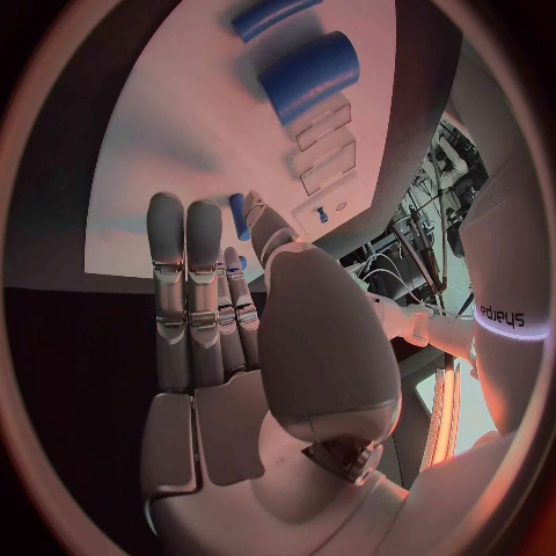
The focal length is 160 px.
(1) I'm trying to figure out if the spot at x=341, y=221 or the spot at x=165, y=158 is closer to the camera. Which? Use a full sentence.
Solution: Comparing how far the spot at x=341, y=221 and the spot at x=165, y=158 are from the camera, the nearer is the spot at x=165, y=158.
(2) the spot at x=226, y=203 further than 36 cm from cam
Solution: No
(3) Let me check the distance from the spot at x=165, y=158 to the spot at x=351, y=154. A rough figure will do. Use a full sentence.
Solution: Going straight from the spot at x=165, y=158 to the spot at x=351, y=154 covers 18 cm.
